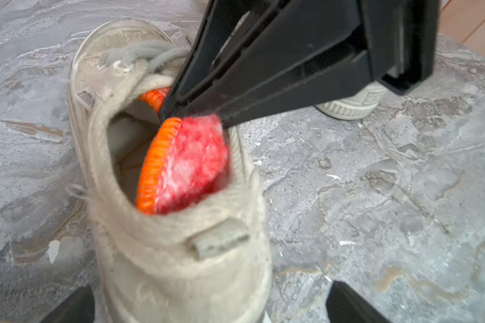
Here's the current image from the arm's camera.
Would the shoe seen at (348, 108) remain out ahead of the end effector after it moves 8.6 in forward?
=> no
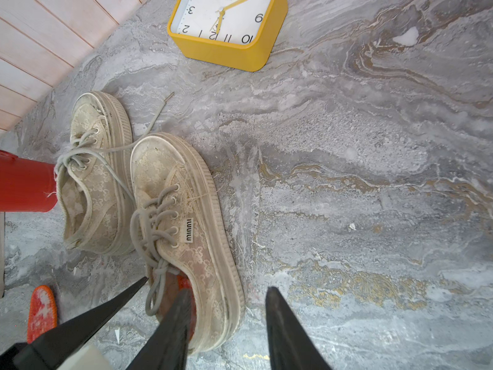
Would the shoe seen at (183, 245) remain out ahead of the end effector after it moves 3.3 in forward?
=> yes
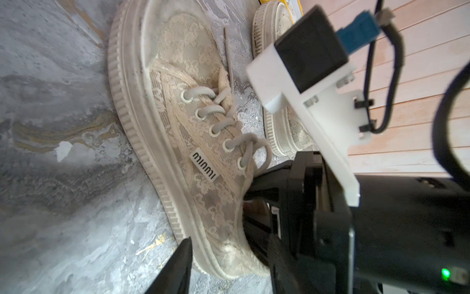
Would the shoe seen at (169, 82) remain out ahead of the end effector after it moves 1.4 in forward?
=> yes
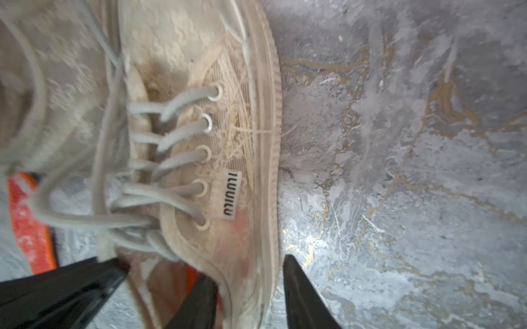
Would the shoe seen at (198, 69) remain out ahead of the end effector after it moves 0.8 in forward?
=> yes
